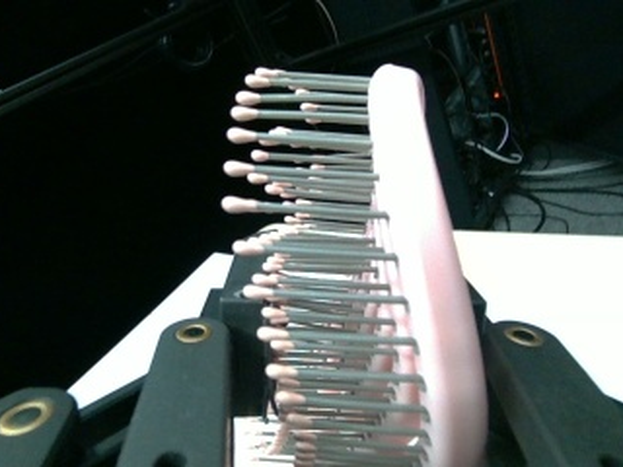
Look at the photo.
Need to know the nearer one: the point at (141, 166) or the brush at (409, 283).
the brush at (409, 283)
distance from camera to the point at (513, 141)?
145.3 centimetres
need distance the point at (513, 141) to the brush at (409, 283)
157.0 centimetres
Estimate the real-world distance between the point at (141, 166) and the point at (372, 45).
63.1 centimetres
